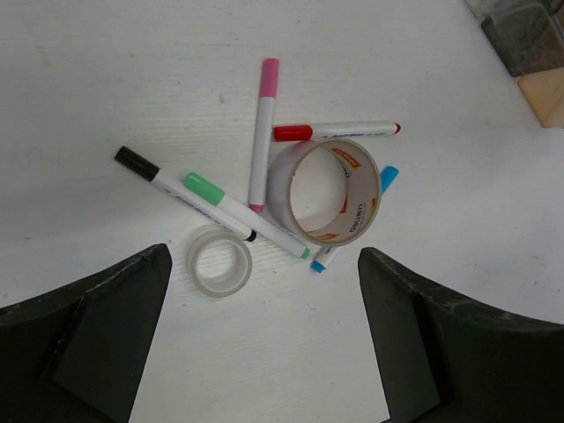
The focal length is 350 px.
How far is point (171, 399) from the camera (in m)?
0.291
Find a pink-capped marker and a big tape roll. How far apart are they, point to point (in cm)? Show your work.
Pink-capped marker: pixel (269, 79), depth ≈ 27.3 cm
Big tape roll: pixel (357, 215), depth ≈ 29.9 cm
Gap across the image ≈ 13.1 cm
Depth gap = 29.9 − 27.3 = 2.6 cm
Total distance = √(gap across the image² + depth gap²) = √(13.1² + 2.6²) = 13.4 cm
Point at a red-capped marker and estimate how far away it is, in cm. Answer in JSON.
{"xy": [384, 128], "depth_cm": 31.4}
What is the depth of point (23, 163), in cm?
22.9
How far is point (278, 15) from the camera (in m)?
0.274
